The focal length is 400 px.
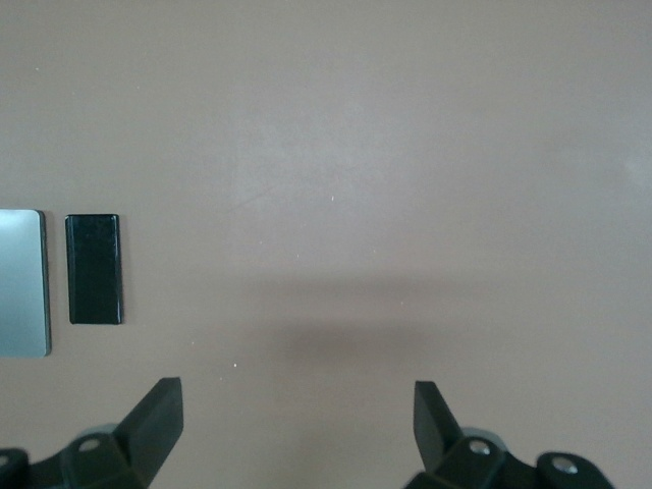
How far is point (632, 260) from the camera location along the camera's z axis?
55.7cm

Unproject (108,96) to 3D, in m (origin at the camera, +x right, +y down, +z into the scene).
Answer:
(-0.304, -0.207, 0.540)

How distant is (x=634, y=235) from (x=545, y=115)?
0.214m

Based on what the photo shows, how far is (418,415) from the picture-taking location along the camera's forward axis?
0.471 ft

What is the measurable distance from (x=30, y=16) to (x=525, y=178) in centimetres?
71.4

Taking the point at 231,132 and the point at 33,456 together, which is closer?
the point at 231,132

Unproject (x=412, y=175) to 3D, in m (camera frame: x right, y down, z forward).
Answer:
(0.116, -0.098, 0.548)

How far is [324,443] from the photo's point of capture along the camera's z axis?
0.581 m

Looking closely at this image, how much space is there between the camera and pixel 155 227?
1.819 ft

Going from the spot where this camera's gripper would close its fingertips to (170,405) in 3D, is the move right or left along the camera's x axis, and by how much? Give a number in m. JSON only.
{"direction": "left", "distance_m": 0.045}

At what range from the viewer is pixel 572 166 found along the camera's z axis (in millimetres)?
547

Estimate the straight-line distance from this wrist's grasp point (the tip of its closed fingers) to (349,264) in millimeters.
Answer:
398

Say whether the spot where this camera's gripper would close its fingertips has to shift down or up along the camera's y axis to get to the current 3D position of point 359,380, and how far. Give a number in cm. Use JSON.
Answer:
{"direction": "down", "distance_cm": 13.6}

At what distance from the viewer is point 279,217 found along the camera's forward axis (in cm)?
55.3

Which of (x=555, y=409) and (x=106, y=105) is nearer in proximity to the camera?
(x=106, y=105)

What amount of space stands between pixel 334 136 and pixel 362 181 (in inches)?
2.90

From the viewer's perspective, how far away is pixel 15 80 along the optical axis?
538 mm

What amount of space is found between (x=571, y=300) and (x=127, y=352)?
2.117ft

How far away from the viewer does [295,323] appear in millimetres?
566

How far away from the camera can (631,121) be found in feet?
1.776

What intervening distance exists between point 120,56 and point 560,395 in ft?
2.592

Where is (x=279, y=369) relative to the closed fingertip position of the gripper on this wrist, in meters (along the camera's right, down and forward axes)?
(-0.060, 0.119, 0.408)

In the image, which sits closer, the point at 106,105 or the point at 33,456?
the point at 106,105

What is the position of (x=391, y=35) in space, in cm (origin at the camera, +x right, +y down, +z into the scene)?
(8.6, -28.7, 53.3)

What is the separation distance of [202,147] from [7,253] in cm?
31.1
